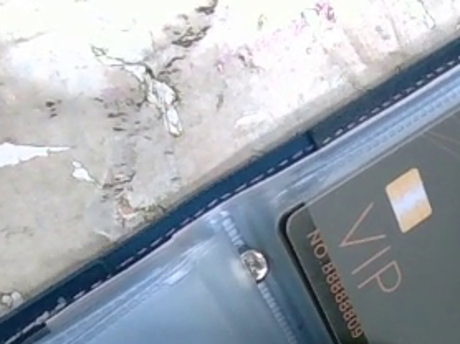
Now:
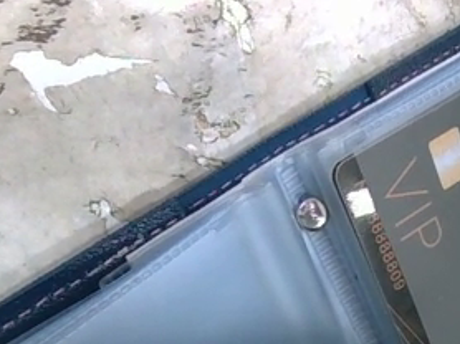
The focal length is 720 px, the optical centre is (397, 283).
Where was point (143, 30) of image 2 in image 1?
[59, 117]
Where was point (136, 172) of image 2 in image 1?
[51, 262]
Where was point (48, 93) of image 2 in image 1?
out of view
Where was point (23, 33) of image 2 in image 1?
out of view
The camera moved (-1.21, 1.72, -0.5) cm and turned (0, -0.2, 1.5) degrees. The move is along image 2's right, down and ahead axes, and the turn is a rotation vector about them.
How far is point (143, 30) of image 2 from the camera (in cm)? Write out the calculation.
Match in image 1: (59, 117)
Lens distortion: small
Corrected for the turn = (59, 117) rotated by (0, 0.2, -1.5) degrees = (58, 126)
Shift in y = 126 - 30 = 96 px
Pixels from centre = 126 - 283 = -157 px
Depth = (focal length · move down - pixels from centre · move ahead) / shift = (720 · 1.72 - (-157) · (-0.5)) / 96 = (1238.4 - 78.5) / 96 = 1159.9 / 96 = 12.1 cm
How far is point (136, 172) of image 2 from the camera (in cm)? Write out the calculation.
Match in image 1: (51, 262)
Lens distortion: small
Corrected for the turn = (51, 262) rotated by (0, 0.2, -1.5) degrees = (54, 271)
Shift in y = 271 - 172 = 99 px
Pixels from centre = 271 - 283 = -12 px
Depth = (focal length · move down - pixels from centre · move ahead) / shift = (720 · 1.72 - (-12) · (-0.5)) / 99 = (1238.4 - 6) / 99 = 1232.4 / 99 = 12.4 cm
